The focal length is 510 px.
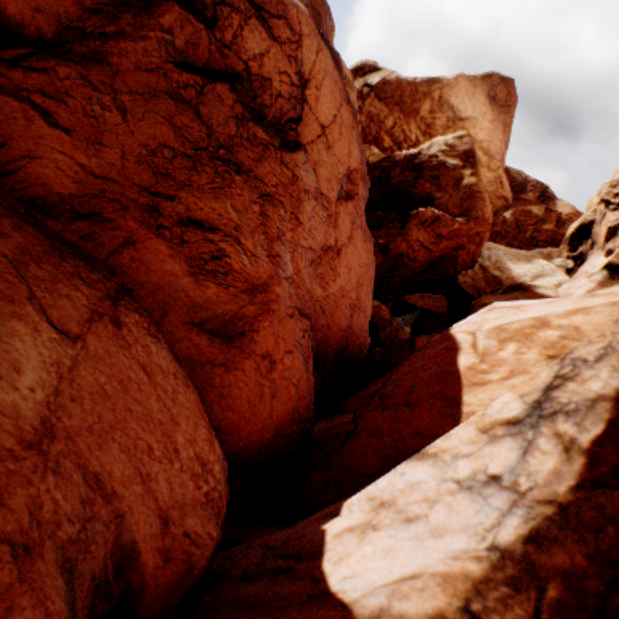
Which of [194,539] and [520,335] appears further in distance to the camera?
[520,335]

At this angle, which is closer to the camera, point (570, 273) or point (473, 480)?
point (473, 480)

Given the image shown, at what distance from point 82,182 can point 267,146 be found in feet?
21.6

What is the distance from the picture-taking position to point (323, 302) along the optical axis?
627 inches

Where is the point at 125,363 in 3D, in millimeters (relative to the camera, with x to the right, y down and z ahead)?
(-2693, 762, 7732)

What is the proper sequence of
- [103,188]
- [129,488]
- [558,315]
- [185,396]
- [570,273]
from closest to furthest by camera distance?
[129,488]
[185,396]
[103,188]
[558,315]
[570,273]

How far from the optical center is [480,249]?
38.8m

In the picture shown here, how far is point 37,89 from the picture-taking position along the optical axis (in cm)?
1006

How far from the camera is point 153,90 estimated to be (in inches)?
508

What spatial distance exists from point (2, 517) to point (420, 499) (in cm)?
561

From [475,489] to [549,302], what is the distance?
923cm

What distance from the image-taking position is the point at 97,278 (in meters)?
8.54

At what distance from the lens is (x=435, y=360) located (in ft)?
44.4

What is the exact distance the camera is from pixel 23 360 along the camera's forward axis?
19.8 feet

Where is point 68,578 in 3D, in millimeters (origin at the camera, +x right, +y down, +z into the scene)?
(-2266, 2514, 5083)

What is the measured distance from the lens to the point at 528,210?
165ft

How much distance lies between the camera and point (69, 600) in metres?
4.97

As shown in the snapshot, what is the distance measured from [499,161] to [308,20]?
126 feet

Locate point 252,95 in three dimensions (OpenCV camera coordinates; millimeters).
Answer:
(-1743, -6699, 15665)

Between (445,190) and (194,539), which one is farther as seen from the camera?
(445,190)

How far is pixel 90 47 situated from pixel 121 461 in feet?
34.2

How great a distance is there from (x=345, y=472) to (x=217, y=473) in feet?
15.1

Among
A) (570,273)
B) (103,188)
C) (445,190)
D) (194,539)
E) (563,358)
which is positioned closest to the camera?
(194,539)
